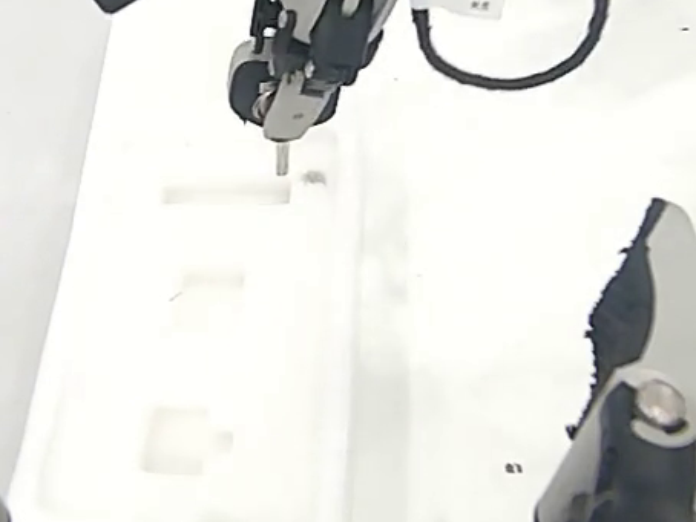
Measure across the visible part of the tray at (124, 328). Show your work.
True size ≈ 20.1 cm
Opposite edges: (64, 260), (355, 291)
Size in pixels = √((355 - 64)² + (291 - 260)²) = 293 px
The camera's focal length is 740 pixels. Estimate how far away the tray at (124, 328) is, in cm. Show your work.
Depth = focal length × true size / size in pixels = 740 × 20.1 / 293 = 50.8 cm
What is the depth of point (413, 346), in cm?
47.3
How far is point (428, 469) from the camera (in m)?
0.431
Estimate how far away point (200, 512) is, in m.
0.407
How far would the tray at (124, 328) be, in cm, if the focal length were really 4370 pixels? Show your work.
Depth = focal length × true size / size in pixels = 4370 × 20.1 / 293 = 299.8 cm
